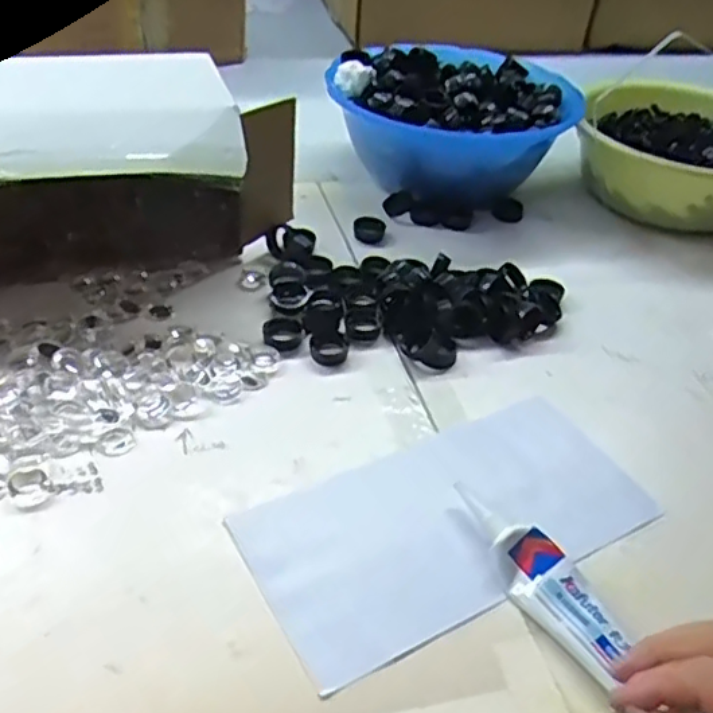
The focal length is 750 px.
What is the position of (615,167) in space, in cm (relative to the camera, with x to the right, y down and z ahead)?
(24.3, -17.8, 70.5)

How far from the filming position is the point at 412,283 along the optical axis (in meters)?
0.584

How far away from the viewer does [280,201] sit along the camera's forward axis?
2.071 feet

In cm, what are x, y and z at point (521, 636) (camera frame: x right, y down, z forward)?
(8.4, 14.3, 38.1)

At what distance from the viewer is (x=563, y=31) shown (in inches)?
42.93

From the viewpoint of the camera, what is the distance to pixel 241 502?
0.431 meters

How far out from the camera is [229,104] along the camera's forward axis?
0.547 m

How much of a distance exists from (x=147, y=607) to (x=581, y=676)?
0.710ft

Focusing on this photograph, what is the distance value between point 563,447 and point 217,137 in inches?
12.60

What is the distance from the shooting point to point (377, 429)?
1.587 feet

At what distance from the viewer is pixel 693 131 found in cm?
77.5

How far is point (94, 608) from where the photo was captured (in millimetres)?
375

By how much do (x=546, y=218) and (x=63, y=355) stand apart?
0.450 m

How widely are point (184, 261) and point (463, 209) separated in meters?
0.266

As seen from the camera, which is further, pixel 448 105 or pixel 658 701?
pixel 448 105

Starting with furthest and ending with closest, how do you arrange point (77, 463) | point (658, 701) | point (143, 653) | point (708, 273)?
point (708, 273) → point (77, 463) → point (143, 653) → point (658, 701)

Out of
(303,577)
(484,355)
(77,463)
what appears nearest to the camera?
(303,577)

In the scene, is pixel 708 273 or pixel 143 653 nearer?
pixel 143 653

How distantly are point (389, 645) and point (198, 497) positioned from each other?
0.138 meters

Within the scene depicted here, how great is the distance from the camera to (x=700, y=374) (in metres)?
0.558

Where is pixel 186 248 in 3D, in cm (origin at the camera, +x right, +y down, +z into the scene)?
(-14.2, -9.0, 62.6)

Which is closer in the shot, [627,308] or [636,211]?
[627,308]

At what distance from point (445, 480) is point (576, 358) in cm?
17.0
